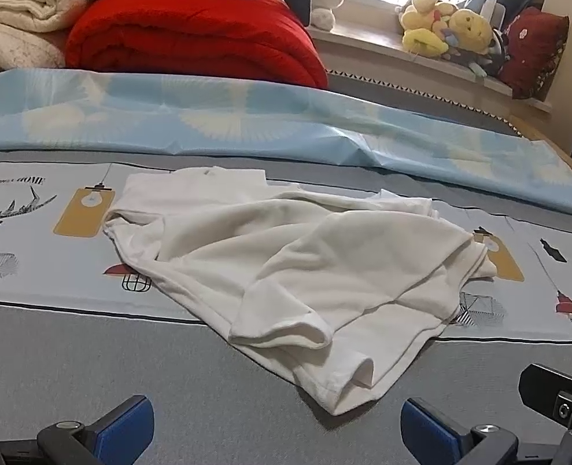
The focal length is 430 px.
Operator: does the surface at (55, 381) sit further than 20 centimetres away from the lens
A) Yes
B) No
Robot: A) Yes
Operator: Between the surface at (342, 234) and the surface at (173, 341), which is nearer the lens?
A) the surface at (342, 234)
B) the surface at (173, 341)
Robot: B) the surface at (173, 341)
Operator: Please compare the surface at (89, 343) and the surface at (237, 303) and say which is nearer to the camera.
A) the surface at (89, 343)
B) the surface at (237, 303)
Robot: A) the surface at (89, 343)
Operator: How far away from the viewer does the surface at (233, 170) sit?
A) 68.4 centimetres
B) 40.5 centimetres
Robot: A) 68.4 centimetres
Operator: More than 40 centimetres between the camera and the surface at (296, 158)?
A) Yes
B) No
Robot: A) Yes
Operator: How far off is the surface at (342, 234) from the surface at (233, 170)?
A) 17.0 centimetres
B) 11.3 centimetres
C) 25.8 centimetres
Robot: C) 25.8 centimetres
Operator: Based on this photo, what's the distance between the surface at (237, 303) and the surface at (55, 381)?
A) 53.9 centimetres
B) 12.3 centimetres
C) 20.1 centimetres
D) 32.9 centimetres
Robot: C) 20.1 centimetres
